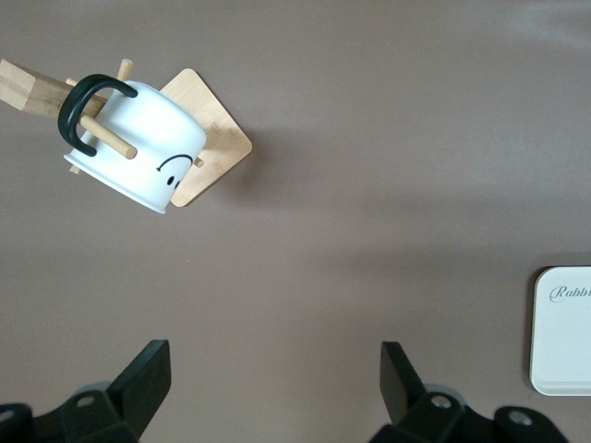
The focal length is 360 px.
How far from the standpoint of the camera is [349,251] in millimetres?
586

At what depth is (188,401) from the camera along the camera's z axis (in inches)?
24.78

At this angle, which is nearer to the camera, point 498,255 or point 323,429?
point 498,255

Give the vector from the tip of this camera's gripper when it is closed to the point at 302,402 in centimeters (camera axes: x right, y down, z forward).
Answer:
(1.7, 24.8, 45.7)

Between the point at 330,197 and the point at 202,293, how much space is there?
0.268m

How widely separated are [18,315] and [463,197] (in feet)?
2.567

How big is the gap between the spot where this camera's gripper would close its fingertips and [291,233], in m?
0.425

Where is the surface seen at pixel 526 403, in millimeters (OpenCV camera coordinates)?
(390, 305, 606)

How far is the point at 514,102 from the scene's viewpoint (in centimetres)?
54.8

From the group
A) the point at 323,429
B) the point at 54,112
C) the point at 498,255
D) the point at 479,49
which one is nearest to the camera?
the point at 54,112

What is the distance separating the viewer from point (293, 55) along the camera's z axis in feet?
1.813

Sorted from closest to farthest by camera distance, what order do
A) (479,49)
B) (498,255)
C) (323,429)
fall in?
(479,49) → (498,255) → (323,429)

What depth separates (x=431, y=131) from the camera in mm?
558

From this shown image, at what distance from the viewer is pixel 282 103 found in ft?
1.844

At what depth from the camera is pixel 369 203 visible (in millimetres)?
575

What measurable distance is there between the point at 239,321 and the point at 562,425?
58.0 centimetres

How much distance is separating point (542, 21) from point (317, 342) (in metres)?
0.610

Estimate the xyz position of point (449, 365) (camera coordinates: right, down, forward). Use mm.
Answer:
(256, 239, 604)

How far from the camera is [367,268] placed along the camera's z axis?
0.588m

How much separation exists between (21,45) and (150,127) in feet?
1.547

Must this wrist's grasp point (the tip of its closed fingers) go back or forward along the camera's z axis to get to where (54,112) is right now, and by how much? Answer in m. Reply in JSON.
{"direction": "forward", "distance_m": 0.105}

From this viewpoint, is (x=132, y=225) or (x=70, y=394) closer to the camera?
(x=132, y=225)

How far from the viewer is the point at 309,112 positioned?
1.843 feet

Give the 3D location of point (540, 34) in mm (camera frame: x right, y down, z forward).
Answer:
(365, -288, 535)

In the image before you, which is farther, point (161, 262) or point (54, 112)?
point (161, 262)

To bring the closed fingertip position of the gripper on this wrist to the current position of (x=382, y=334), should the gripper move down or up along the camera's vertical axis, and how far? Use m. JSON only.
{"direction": "down", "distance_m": 0.122}
